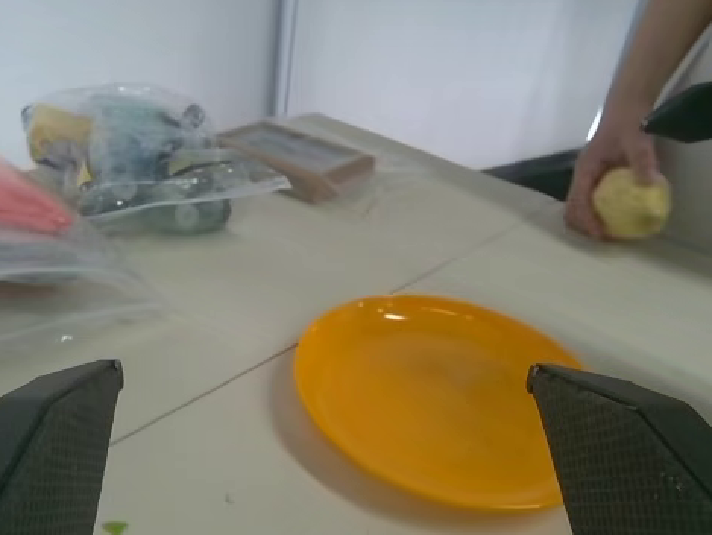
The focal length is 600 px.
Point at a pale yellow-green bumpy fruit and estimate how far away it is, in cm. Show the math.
Position in the image: (630, 207)
Edges: (632, 170), (632, 240)
Apparent size = 240 − 170 = 70 px
Physical size ≈ 6.8 cm
Distance = focal length × physical size ÷ apparent size = 600 × 6.8 ÷ 70 = 58.3 cm
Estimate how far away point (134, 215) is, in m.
0.511
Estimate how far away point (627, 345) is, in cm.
44.1
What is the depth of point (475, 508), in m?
0.286
